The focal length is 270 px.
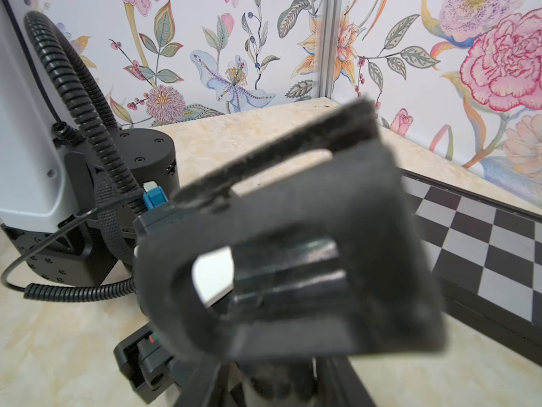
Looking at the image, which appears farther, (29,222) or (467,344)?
(467,344)

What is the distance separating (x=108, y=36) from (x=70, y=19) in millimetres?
61

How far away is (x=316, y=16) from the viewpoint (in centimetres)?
66.5

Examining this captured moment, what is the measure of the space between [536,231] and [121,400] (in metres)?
0.418

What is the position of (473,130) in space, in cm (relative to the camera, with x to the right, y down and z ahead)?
(34.8, -11.7, 45.3)

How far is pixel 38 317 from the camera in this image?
0.261m

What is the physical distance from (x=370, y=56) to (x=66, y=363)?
0.708 m

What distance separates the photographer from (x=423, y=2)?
46.7 cm

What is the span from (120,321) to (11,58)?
211 mm

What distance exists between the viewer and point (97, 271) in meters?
0.213

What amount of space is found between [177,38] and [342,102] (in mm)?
438

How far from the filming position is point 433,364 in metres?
0.227

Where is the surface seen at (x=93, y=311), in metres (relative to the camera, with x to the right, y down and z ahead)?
(-0.175, 0.099, 0.265)

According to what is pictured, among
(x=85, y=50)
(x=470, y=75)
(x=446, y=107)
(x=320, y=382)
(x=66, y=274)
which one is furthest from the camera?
(x=85, y=50)

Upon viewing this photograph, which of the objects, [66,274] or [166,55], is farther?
[166,55]

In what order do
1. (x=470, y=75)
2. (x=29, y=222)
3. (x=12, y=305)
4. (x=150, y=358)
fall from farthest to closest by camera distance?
1. (x=470, y=75)
2. (x=12, y=305)
3. (x=29, y=222)
4. (x=150, y=358)

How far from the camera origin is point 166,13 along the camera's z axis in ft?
1.786

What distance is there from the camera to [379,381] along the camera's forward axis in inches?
8.63

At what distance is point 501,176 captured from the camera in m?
0.434

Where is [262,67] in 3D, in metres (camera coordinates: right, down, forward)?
(-0.021, -0.326, 0.680)

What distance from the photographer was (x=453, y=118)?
0.475 m

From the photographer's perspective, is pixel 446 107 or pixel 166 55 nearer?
pixel 446 107

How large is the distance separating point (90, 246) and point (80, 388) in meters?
0.109
